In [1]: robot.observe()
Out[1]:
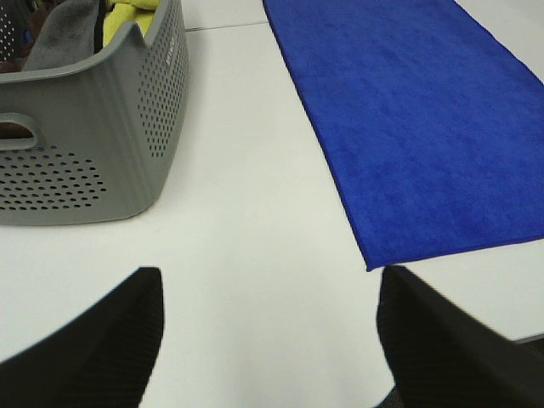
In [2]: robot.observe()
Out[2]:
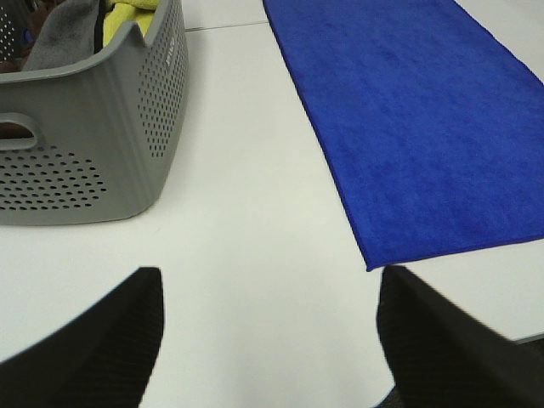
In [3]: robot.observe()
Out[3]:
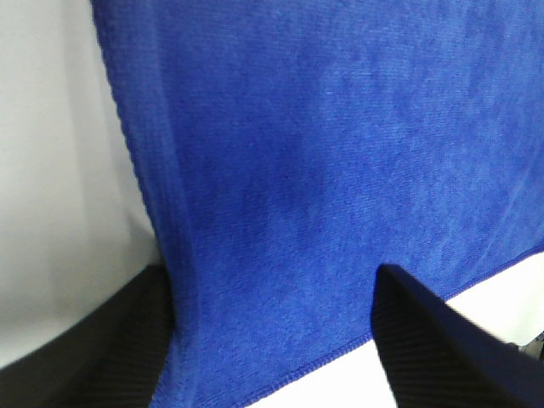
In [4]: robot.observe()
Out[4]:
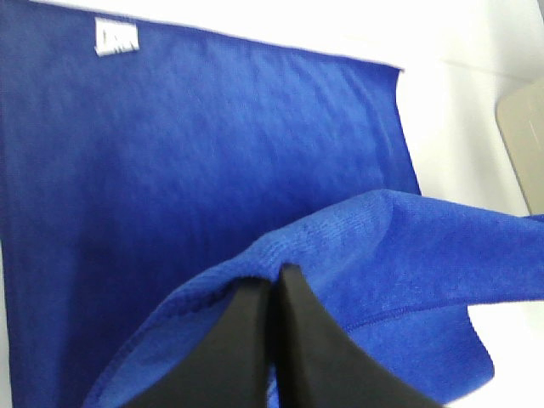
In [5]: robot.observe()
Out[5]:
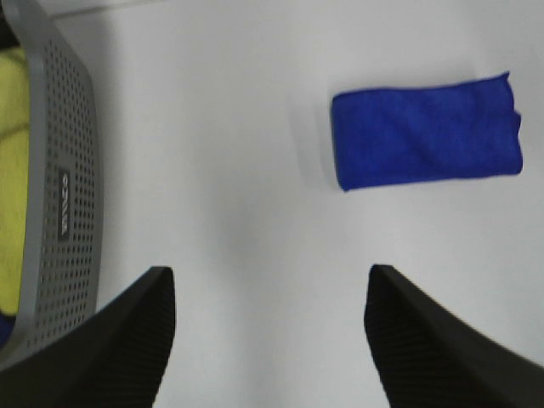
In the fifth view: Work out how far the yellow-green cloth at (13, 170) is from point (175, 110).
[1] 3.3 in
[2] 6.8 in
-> 2
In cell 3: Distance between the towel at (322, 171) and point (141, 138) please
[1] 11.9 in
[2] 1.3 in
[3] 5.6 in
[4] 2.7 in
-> 4
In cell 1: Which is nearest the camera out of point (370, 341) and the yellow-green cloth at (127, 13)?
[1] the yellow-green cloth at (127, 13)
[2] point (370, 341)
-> 2
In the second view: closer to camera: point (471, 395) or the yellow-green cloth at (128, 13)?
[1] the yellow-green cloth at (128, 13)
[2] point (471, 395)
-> 2
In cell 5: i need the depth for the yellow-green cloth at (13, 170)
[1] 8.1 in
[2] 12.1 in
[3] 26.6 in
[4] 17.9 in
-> 2
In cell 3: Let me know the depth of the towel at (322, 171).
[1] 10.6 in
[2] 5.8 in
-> 2
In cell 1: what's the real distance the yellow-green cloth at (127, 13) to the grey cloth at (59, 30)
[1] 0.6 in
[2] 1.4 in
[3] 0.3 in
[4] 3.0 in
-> 4
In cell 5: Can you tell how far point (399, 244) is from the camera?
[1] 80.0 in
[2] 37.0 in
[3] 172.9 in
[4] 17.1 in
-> 4
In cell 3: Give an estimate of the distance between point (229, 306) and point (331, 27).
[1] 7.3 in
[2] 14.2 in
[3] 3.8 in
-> 3
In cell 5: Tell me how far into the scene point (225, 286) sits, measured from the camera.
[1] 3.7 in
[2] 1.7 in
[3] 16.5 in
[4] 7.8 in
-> 3
